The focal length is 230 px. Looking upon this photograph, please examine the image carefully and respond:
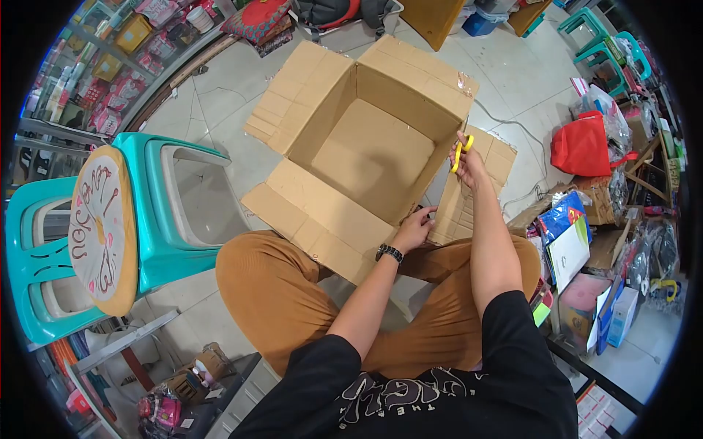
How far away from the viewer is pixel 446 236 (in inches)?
21.10

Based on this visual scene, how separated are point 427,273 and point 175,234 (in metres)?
0.58

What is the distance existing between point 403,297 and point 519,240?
493 millimetres

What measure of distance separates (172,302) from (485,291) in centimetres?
126.9

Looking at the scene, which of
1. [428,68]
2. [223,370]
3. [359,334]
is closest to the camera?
[359,334]

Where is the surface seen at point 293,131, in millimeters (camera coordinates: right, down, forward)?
(-145, -230, 523)

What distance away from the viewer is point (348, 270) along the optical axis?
45.5cm

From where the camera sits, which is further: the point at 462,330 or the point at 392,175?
the point at 392,175

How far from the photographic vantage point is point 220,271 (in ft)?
0.95

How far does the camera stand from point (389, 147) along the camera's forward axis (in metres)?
0.72

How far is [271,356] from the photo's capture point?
12.56 inches

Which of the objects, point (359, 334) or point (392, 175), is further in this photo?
point (392, 175)

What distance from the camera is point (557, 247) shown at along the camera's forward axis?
1.713ft

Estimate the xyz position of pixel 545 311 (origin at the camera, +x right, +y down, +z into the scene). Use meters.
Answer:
(0.642, 0.294, 0.488)

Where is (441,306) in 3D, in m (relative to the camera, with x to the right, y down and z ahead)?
(0.180, 0.167, 0.402)

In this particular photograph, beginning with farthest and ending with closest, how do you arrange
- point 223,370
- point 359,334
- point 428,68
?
point 223,370 → point 428,68 → point 359,334

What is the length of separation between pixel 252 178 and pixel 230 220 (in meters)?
0.18

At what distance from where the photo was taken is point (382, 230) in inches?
20.69

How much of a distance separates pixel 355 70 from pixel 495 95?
0.66 meters

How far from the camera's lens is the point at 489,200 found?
1.231 feet

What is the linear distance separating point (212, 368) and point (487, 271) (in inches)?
41.40

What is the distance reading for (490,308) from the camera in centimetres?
25.6
